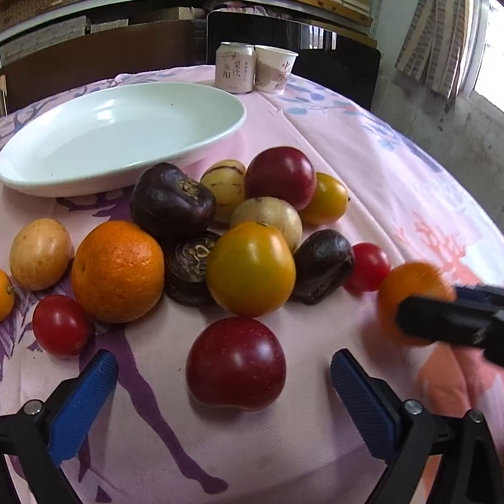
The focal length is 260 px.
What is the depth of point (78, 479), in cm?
7.8
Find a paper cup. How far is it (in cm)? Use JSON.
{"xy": [273, 61], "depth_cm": 30.2}
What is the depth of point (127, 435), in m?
0.094
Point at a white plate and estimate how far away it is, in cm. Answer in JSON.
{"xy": [93, 144], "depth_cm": 21.8}
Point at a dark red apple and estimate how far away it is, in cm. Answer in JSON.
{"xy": [235, 361], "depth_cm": 8.6}
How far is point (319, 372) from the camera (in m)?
0.116
